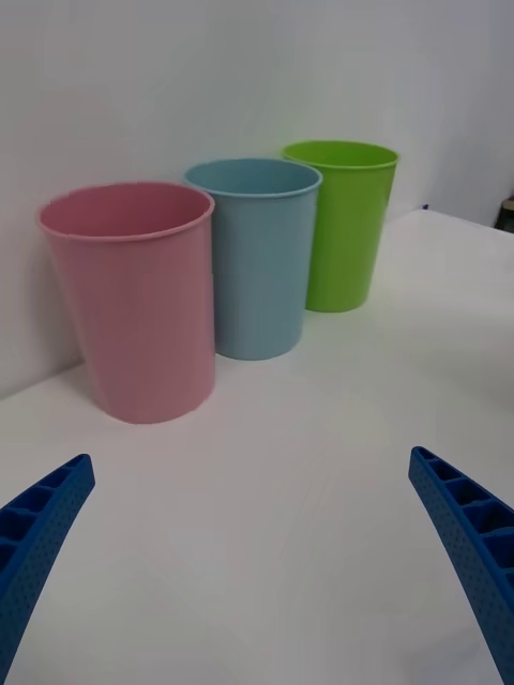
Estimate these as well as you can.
(1) Which of the two, the spot at pixel column 261, row 512 or the spot at pixel column 283, row 441, is further from the camera?
Solution: the spot at pixel column 283, row 441
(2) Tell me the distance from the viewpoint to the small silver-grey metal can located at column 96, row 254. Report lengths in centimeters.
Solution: small silver-grey metal can not found
